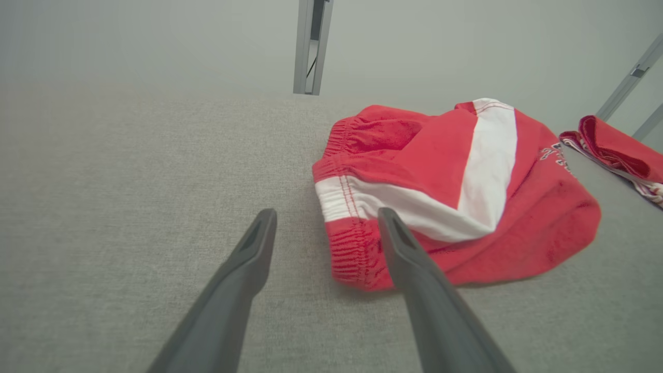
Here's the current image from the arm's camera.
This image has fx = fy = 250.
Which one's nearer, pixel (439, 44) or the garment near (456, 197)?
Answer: The garment near (456, 197).
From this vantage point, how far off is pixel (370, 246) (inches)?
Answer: Approx. 4.8 inches.
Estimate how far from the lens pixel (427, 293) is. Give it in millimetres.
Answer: Approx. 68 millimetres.
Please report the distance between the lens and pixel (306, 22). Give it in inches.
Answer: Approx. 22.6 inches.
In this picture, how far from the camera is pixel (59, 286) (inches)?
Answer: Approx. 5.0 inches.
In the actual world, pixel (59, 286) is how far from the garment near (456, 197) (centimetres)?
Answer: Approx. 23.2 centimetres.
